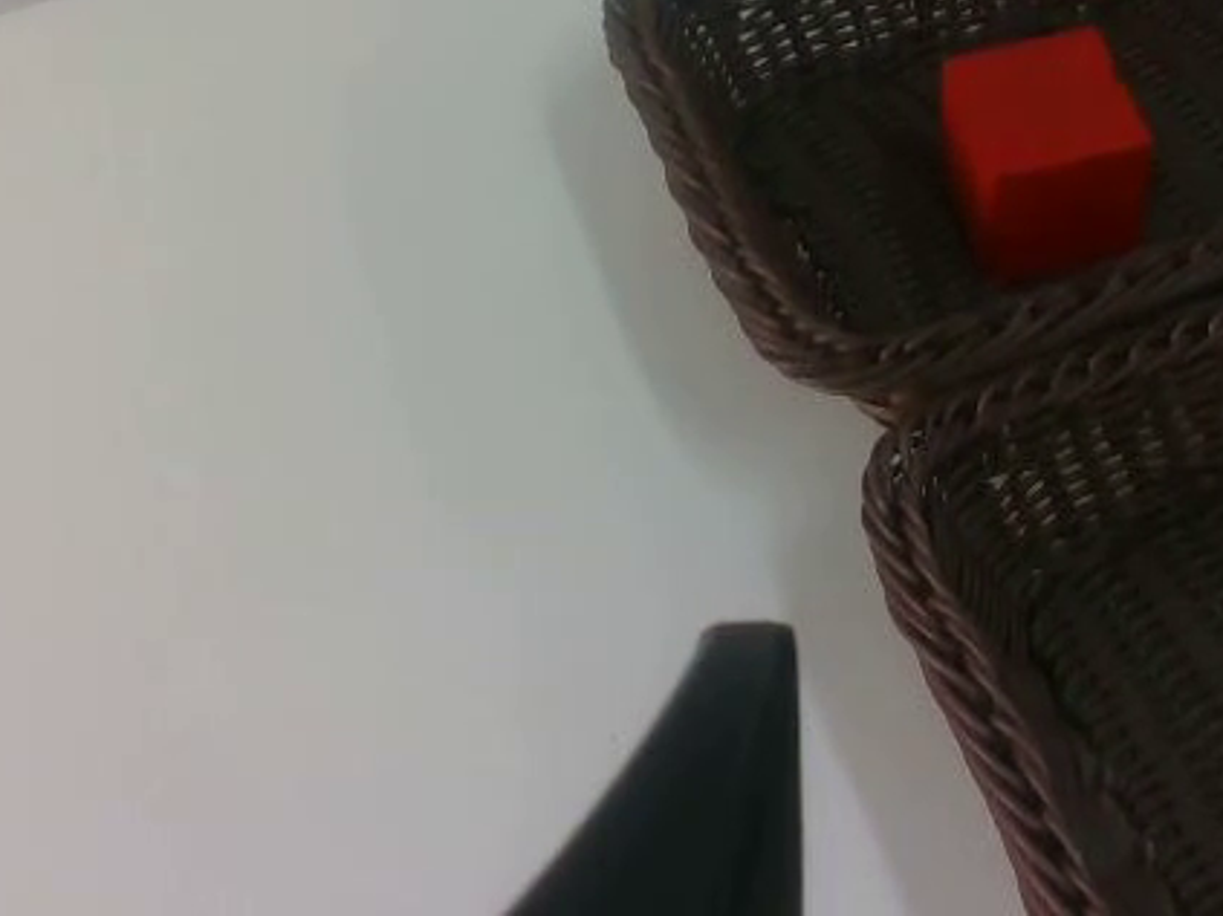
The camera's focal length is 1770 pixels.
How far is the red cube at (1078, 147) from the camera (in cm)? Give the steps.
Actual span ≈ 5.7 cm
Endpoints: (955, 175), (1150, 132)
Span in pixels = sqrt((1150 - 955)^2 + (175 - 132)^2) = 200 px
Distance = focal length * actual span / span in pixels = 1770 * 5.7 / 200 = 50.4 cm
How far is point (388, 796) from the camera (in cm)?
46.3
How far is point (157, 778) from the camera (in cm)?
46.8
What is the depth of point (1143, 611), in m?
0.47
